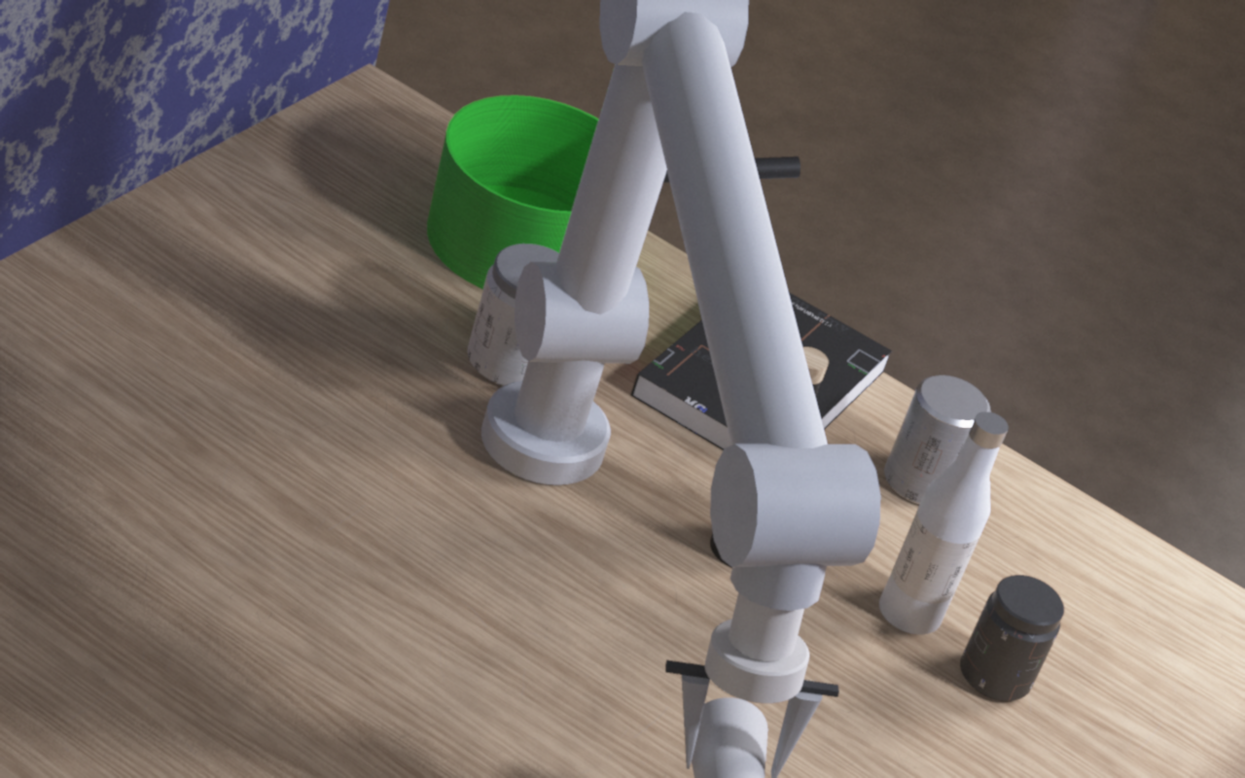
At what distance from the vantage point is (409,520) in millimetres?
2385

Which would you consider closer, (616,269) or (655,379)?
(616,269)

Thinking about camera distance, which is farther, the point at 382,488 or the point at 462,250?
the point at 462,250

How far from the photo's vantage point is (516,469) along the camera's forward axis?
2458 millimetres

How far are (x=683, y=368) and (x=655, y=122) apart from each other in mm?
422

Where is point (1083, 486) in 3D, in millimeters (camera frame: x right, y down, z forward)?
(648, 138, 3759)

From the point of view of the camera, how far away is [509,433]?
2456 mm

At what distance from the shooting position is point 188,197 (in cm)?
267.3

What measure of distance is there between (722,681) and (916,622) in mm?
461

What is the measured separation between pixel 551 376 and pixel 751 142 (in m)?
1.88

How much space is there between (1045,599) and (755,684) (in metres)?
0.46

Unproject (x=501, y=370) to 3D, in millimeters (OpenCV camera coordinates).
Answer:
(-115, -18, 2546)

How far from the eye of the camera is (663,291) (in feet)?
9.01

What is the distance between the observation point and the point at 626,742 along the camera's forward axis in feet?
7.34

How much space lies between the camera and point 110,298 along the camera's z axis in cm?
252.2

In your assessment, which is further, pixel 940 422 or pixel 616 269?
pixel 940 422

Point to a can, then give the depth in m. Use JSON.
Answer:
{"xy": [932, 434], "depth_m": 2.524}

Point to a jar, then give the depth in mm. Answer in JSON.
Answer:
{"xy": [1013, 638], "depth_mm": 2338}

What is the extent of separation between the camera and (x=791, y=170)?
2726 mm
